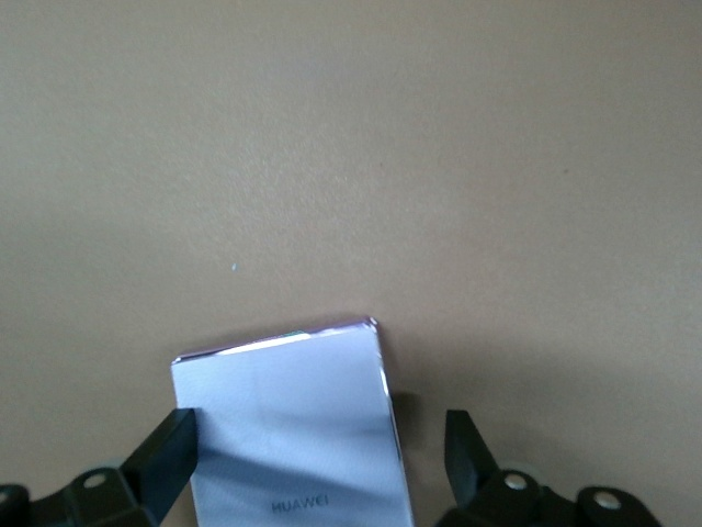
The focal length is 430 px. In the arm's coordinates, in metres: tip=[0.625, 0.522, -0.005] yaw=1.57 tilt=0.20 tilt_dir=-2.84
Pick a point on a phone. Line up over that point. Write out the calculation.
Phone: pixel (291, 423)
Going straight down, the gripper lands at: (325, 419)
Offset right in the image: about -0.010 m
Offset up in the image: about 0.004 m
Image right, in the arm's axes = (cos(yaw), sin(yaw)) = (cos(1.57), sin(1.57)) = (0.001, 1.000)
Image up, in the arm's axes = (-sin(yaw), cos(yaw)) = (-1.000, 0.001)
Move = offset right * image right + offset up * image up = -0.010 * (0.001, 1.000) + 0.004 * (-1.000, 0.001) = (-0.004, -0.010) m
New position = tip + move = (0.625, 0.522) + (-0.004, -0.010) = (0.621, 0.512) m
Length of the move = sqrt((-0.004)^2 + (-0.010)^2) = 0.011 m
Lined up before the move (within 0.02 m)? 0.011 < 0.02, so yes
